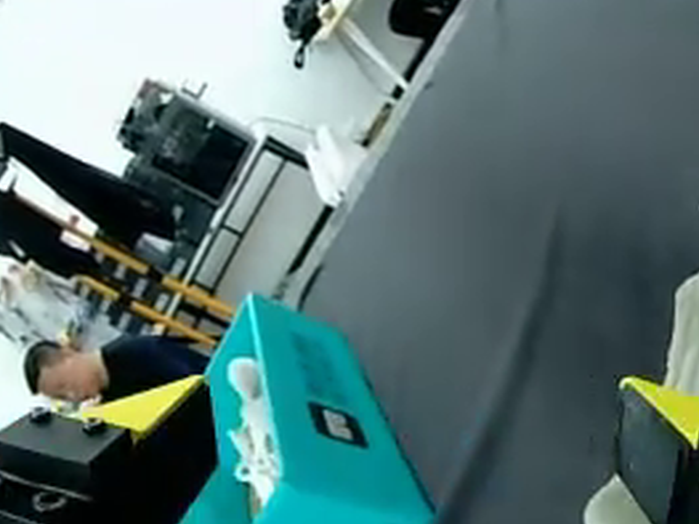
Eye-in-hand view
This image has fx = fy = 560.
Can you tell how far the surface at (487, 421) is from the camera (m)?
0.442 meters.
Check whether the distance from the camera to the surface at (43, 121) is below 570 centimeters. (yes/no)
Yes.
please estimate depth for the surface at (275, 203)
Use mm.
3260 millimeters.
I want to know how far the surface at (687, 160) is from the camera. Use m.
0.358 meters.
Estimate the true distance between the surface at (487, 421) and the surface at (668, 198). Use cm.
22.9 centimeters.
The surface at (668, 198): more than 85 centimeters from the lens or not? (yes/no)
No.
